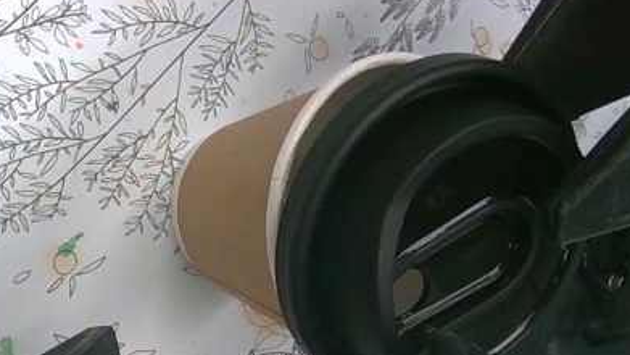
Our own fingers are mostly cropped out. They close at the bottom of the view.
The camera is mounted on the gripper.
- How far forward until the jaws are level with the cup at pixel (234, 178)?
[A] 10.5 centimeters
[B] 7.2 centimeters
[C] 3.4 centimeters
[D] 4.9 centimeters
- [D]
- Left/right offset of the cup at pixel (234, 178) with respect to the end effector?
- left by 1.1 centimeters
